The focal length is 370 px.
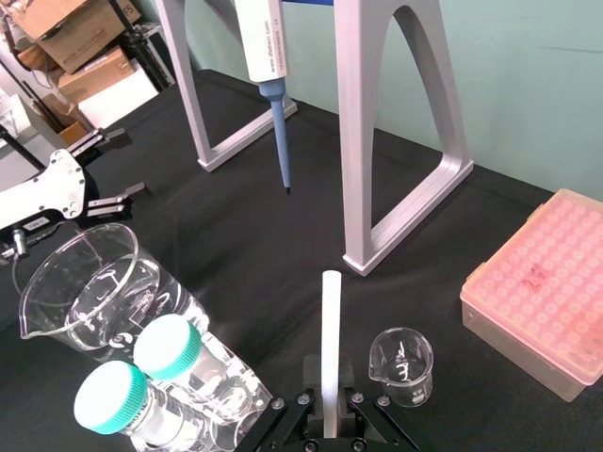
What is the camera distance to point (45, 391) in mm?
355

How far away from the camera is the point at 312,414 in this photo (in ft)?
0.473

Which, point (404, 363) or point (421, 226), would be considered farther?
point (421, 226)

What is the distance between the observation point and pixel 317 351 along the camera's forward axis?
299mm

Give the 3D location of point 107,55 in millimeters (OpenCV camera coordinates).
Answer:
(-792, -713, 1478)

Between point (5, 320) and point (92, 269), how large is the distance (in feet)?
0.792

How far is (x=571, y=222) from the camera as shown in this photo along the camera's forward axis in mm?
247

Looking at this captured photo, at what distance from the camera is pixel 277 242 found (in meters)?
0.386

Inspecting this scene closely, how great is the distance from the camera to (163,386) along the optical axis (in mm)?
217

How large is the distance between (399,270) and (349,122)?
0.466 ft

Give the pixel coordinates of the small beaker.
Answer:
(400, 362)

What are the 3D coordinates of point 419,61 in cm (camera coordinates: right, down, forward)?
(8.4, -12.5, 26.9)

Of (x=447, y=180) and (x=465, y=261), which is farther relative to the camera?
(x=447, y=180)

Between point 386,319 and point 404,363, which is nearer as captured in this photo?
point 404,363

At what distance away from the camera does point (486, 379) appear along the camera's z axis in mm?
250

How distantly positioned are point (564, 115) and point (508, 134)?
0.332ft

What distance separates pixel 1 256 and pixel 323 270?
335 millimetres

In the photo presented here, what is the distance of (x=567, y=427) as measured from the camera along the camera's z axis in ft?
0.727
